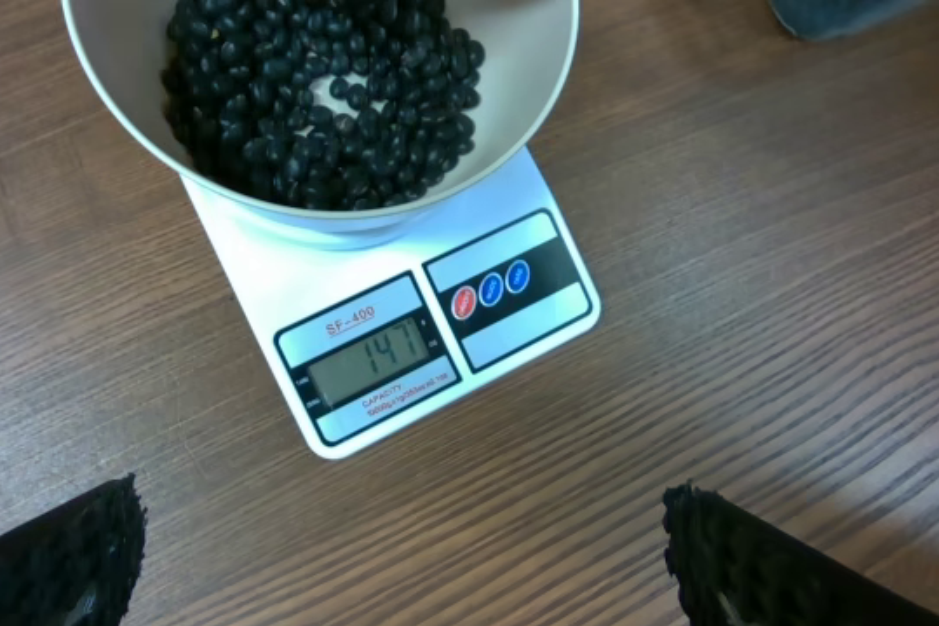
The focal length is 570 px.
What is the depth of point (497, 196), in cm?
26.8
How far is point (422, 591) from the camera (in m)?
0.261
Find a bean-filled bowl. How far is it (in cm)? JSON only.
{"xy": [337, 110], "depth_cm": 24.2}
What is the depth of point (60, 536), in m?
0.074
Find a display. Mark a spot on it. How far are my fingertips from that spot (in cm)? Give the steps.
Where the fingertips would meet: pixel (412, 515), depth ≈ 9.5 cm
Display: pixel (391, 349), depth ≈ 25.5 cm
Ahead = object depth − fingertip depth = 25.5 − 9.5 = 16.0 cm
Right of the fingertips ≈ -1.1 cm
Down from the fingertips ≈ -1.8 cm
Total distance = √(ahead² + right² + down²) = √(16.0² + (-1.1)² + (-1.8)²) = 16.1 cm
